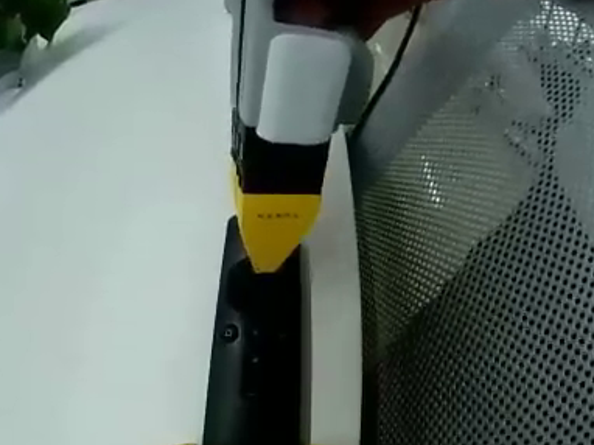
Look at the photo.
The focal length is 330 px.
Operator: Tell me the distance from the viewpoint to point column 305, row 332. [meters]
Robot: I'd estimate 0.148 meters.
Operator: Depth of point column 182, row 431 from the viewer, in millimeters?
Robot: I'd say 112 millimeters.
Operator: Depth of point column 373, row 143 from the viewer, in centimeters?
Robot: 22.4 centimeters, roughly.
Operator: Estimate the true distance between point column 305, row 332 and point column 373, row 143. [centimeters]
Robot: 14.1 centimeters or so.
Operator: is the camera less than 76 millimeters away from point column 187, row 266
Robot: no
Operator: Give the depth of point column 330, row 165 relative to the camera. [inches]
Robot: Point column 330, row 165 sits about 8.9 inches away.
